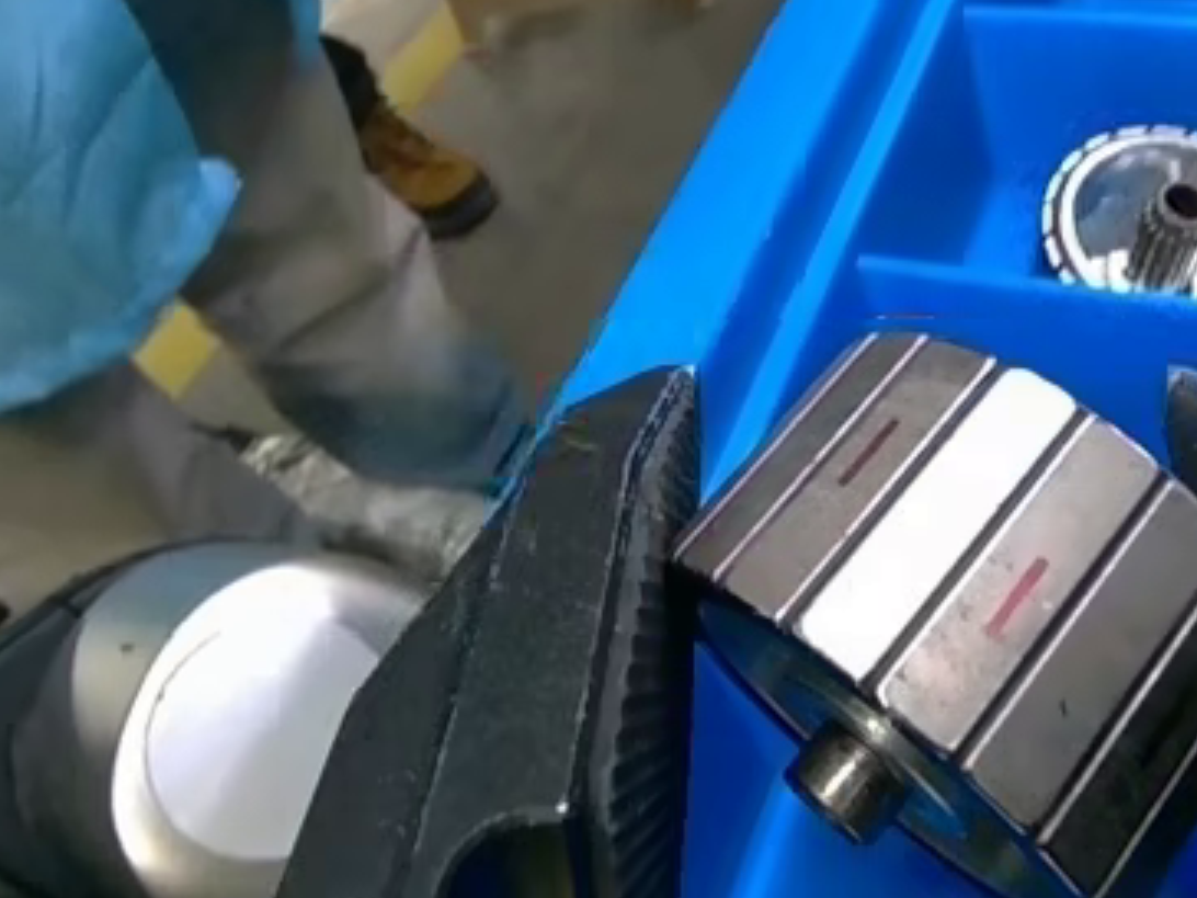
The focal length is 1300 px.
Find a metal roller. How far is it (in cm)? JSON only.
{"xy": [1001, 626], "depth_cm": 7.5}
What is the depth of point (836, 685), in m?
0.077
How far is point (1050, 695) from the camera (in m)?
0.073
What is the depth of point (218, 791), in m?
0.303
